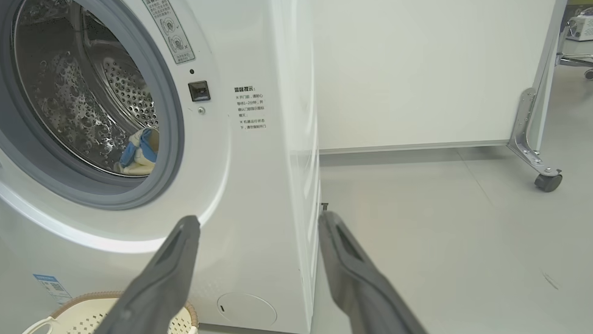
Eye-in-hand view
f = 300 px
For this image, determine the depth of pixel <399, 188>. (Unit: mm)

944 mm

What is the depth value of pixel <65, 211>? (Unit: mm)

459 mm

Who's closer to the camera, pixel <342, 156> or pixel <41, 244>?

pixel <41, 244>

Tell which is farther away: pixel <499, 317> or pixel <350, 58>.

pixel <350, 58>

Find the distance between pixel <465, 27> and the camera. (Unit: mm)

852 mm

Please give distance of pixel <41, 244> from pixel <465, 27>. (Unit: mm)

1093 mm

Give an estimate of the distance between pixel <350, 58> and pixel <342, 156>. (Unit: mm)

371 mm

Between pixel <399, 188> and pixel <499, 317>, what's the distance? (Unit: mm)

436 mm

